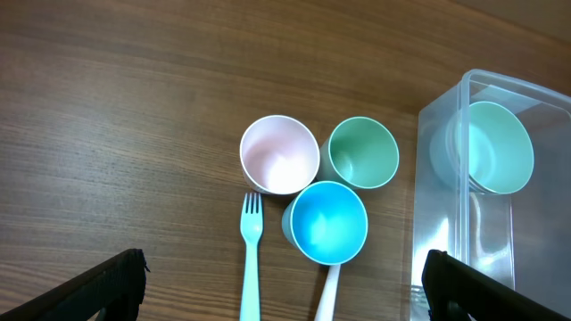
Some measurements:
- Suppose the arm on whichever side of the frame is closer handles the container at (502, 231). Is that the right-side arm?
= yes
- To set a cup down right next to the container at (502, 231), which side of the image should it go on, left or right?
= right
